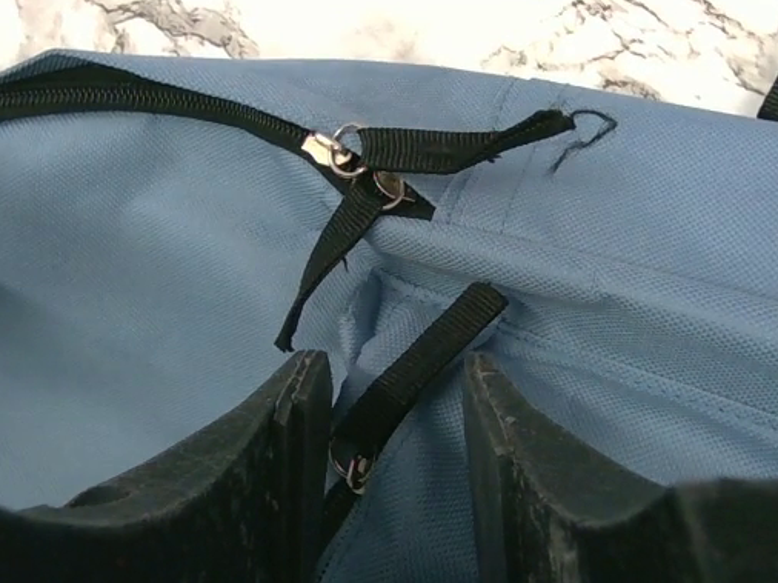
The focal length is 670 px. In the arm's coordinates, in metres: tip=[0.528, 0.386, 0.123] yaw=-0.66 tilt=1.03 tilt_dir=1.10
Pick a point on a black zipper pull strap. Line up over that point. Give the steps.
Black zipper pull strap: pixel (428, 349)
Where the gripper would land: (403, 363)
Error right in the image ≈ 0.006 m
Error up in the image ≈ 0.004 m
Image right, in the arm's axes = (cos(yaw), sin(yaw)) = (cos(-0.66), sin(-0.66)) = (0.790, -0.613)
Image up, in the arm's axes = (-sin(yaw), cos(yaw)) = (0.613, 0.790)
Move = error right × image right + error up × image up = 0.006 × (0.790, -0.613) + 0.004 × (0.613, 0.790) = (0.007, -0.001) m
New position = tip + move = (0.528, 0.386) + (0.007, -0.001) = (0.535, 0.385) m
Length of the move = √(0.007² + (-0.001)²) = 0.007 m
Lined up before the move (within 0.02 m)? 0.007 < 0.02, so yes
